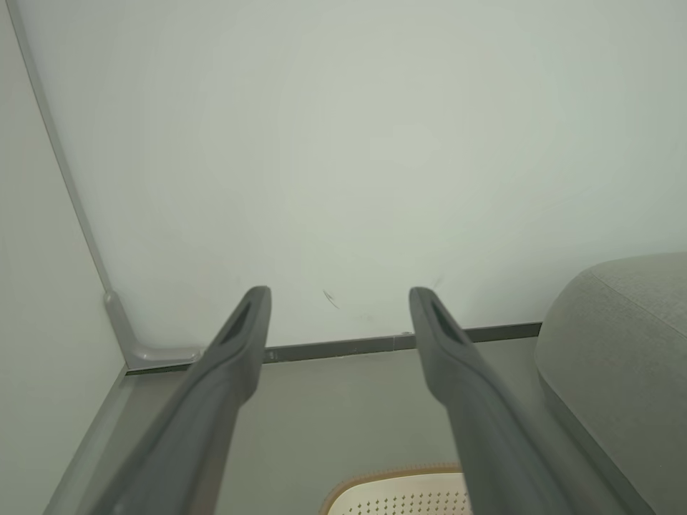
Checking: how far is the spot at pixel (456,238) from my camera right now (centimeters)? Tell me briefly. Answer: Estimated at 83.2 centimeters.
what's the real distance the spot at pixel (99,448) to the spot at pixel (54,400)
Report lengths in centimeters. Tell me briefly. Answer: My estimate is 18.0 centimeters.
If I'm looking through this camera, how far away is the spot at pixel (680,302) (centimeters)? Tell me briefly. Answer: It's 47.8 centimeters away.
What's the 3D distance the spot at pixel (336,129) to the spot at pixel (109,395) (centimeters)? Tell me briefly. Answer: approx 72.9 centimeters
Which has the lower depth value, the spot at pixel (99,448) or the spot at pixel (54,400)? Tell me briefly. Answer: The spot at pixel (54,400), I think.
